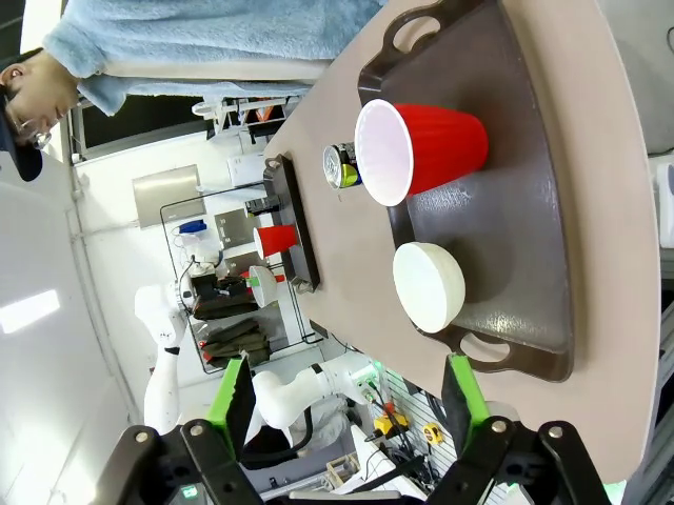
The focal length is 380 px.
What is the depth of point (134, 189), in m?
3.983
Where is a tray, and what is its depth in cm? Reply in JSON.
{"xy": [495, 218], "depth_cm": 37.3}
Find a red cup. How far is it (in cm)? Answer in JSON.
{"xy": [413, 147], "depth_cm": 29.0}
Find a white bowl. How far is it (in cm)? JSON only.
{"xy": [429, 281], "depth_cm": 42.5}
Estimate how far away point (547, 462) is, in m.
0.082
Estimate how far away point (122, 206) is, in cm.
394.9
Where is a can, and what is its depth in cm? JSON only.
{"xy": [340, 167], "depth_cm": 57.3}
